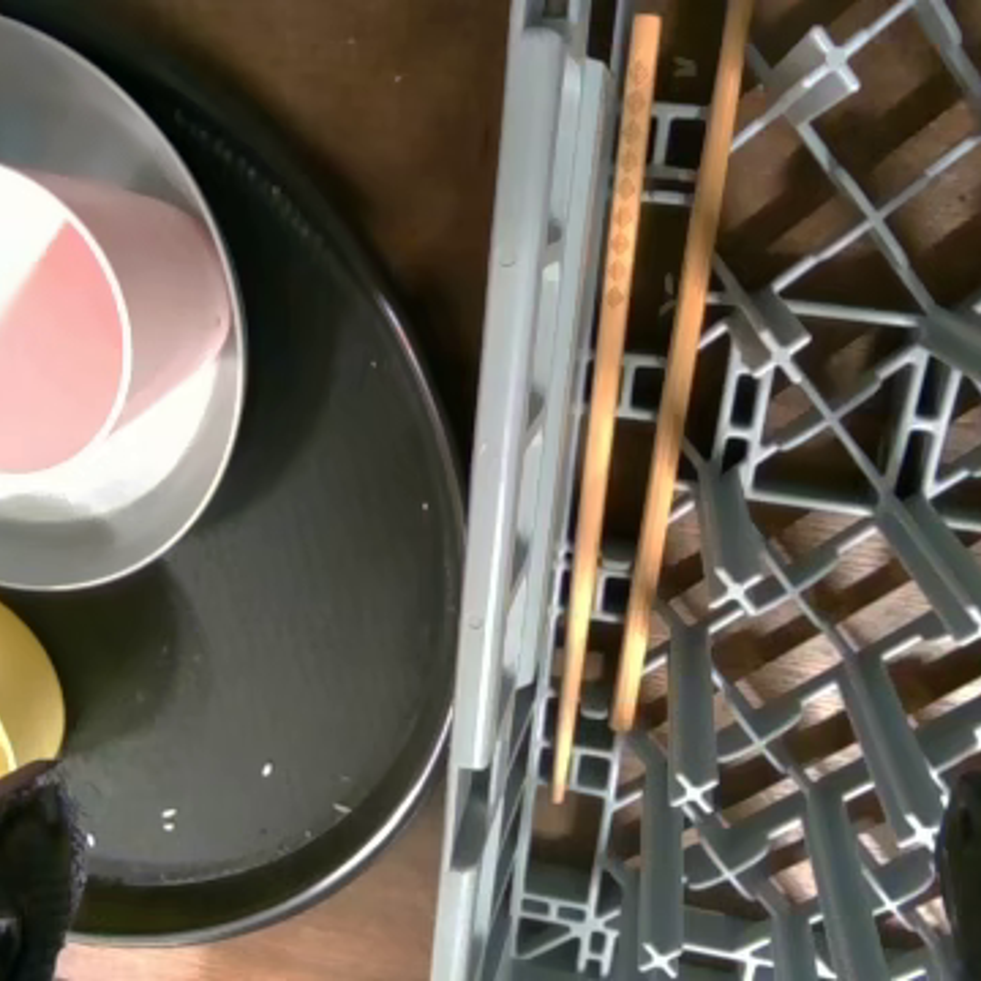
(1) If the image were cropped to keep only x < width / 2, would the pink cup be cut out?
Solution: No.
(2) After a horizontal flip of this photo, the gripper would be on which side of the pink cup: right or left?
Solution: Left.
